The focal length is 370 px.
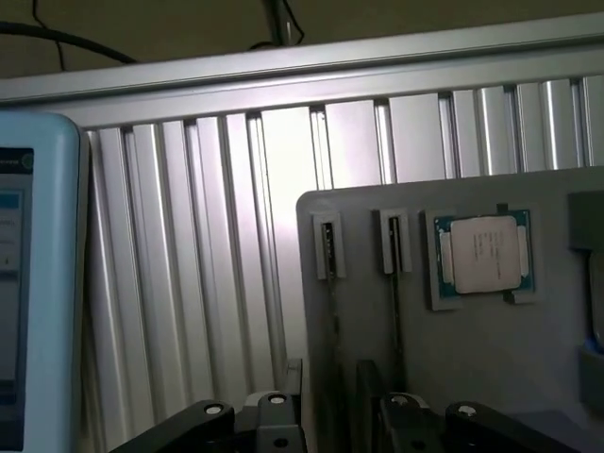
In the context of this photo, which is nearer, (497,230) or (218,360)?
(497,230)

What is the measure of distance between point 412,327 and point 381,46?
170 mm

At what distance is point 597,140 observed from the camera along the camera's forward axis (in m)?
0.225

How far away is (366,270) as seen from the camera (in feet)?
0.719

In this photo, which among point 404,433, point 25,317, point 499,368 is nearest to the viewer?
point 404,433

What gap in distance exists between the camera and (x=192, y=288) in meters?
0.230

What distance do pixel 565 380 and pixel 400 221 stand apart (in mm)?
144

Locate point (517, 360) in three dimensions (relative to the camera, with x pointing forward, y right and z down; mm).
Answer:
(220, 129, 77)

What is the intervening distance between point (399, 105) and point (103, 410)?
0.867ft

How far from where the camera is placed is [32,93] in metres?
0.227

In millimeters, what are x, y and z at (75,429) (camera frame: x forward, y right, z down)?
(205, -126, 111)

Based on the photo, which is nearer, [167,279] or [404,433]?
[404,433]

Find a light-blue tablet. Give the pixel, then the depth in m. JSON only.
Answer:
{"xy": [39, 282], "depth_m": 0.194}

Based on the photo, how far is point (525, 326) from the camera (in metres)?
0.219

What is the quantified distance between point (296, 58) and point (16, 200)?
176 mm

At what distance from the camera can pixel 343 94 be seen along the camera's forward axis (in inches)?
8.90

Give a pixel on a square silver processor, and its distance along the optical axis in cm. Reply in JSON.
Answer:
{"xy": [484, 253], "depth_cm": 20.6}

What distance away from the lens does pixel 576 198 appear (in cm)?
21.0

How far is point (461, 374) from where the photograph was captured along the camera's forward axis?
8.69 inches
